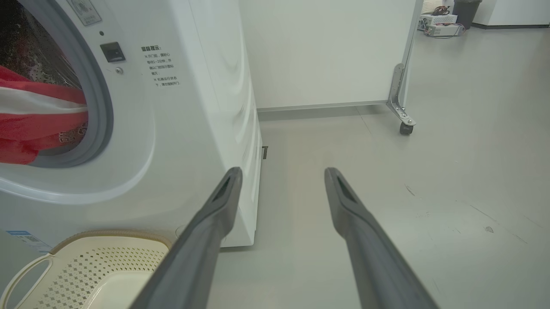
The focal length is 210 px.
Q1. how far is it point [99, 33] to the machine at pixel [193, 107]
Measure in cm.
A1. ~12.5 centimeters.

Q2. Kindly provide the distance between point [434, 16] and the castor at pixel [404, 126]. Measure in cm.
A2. ~211.7 centimeters.

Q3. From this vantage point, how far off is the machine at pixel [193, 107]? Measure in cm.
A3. ~26.3 centimeters.

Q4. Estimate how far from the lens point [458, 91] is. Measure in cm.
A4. ~104.7 centimeters.

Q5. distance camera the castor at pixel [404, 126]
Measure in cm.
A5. ~80.0 centimeters.

